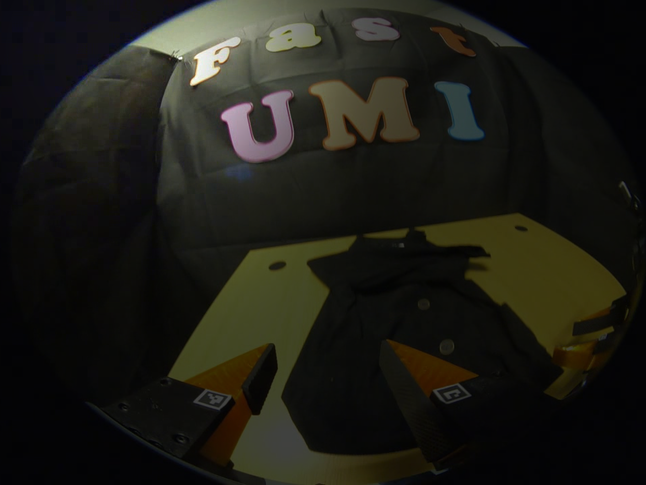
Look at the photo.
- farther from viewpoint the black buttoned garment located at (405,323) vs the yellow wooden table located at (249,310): The yellow wooden table.
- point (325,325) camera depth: 0.31 m.
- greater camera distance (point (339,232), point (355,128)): Point (339,232).
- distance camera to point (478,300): 0.26 m.
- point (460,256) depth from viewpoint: 0.33 m.
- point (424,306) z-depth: 0.29 m.
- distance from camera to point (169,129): 0.63 m.
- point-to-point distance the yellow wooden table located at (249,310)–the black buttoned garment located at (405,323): 0.28 m.
